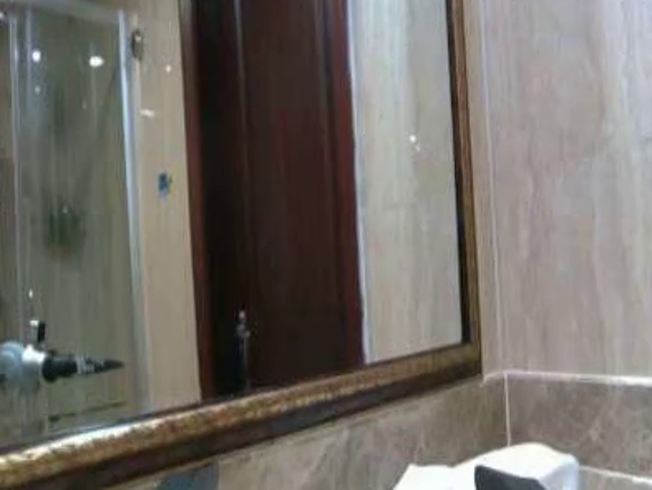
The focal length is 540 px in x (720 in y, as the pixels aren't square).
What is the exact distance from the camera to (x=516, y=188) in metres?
1.03

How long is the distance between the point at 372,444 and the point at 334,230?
2.190 feet

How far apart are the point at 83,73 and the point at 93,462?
1.93 m

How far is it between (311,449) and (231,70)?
1309mm

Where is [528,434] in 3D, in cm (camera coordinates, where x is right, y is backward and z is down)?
(36.9, -97.9, 25.9)

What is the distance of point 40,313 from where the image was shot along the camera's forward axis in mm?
2289

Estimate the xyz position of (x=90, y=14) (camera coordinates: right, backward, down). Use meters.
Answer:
(-0.892, -2.095, -0.651)

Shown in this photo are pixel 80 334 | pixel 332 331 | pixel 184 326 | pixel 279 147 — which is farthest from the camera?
pixel 80 334

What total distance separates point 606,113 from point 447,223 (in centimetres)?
32.8

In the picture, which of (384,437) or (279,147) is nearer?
(384,437)

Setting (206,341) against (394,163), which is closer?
(394,163)

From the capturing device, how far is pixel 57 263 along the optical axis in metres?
2.38

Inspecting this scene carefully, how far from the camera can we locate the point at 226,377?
1.72m

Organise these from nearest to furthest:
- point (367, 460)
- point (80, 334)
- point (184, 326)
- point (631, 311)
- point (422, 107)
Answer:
1. point (367, 460)
2. point (631, 311)
3. point (422, 107)
4. point (184, 326)
5. point (80, 334)

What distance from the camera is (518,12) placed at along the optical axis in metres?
1.04

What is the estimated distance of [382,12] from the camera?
4.156 ft

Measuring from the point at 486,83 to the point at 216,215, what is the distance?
975 millimetres

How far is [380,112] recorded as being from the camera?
1263 mm

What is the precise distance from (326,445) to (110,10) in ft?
6.25

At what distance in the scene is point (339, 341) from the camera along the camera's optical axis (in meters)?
1.38

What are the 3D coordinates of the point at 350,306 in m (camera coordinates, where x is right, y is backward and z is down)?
(0.060, -1.322, 0.113)

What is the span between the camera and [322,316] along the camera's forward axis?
1466mm

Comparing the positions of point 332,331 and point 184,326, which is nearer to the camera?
point 332,331
